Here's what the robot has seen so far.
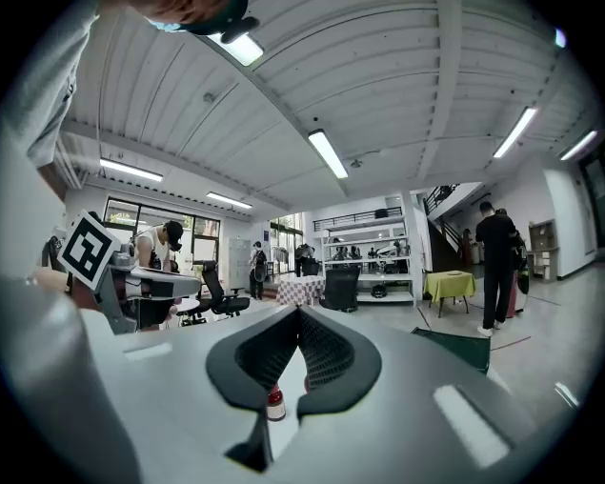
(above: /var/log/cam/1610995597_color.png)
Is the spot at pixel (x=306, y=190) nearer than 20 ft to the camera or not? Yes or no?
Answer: yes
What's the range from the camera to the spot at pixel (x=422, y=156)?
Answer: 7 ft
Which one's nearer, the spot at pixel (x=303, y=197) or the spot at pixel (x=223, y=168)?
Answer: the spot at pixel (x=223, y=168)
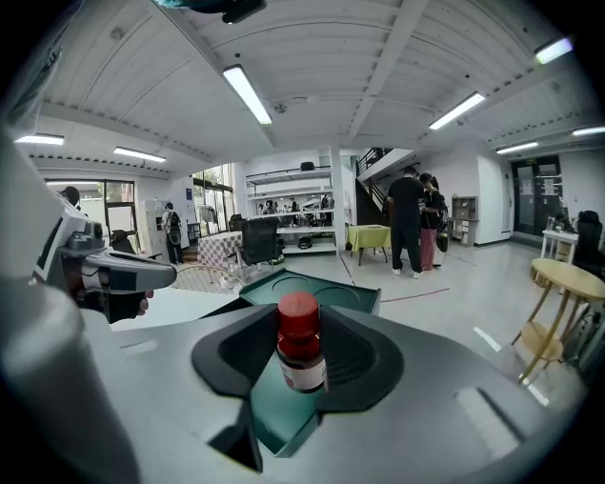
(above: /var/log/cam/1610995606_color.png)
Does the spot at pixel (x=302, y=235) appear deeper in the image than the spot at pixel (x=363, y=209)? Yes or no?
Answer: no
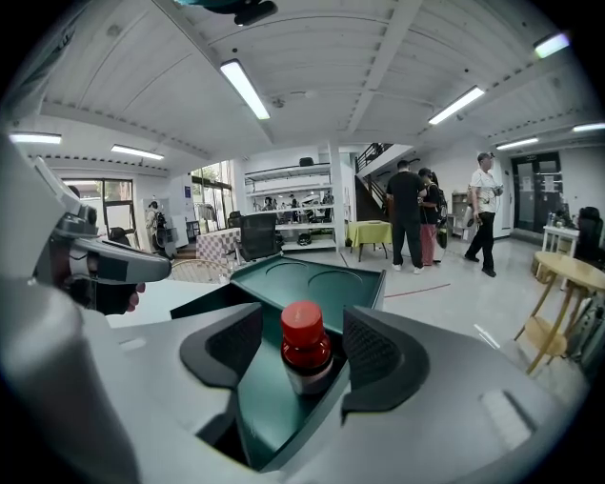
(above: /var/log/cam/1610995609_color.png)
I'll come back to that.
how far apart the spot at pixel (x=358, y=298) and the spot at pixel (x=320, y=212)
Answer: 13 ft
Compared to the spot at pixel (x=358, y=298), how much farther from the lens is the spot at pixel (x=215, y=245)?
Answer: 5 ft
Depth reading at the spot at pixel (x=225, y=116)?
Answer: 6 ft
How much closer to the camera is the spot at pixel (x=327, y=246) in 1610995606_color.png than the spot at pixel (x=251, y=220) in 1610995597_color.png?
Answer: 7 ft
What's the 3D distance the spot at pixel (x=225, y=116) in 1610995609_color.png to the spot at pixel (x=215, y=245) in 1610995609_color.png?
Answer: 8 ft
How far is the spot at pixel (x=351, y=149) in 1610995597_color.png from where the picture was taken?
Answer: 7 ft
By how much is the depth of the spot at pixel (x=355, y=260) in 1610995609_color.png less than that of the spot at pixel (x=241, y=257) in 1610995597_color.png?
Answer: 7 ft
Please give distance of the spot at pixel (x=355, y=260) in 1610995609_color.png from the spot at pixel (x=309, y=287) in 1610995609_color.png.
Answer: 8 ft
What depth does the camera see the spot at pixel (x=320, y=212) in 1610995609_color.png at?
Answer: 14 ft
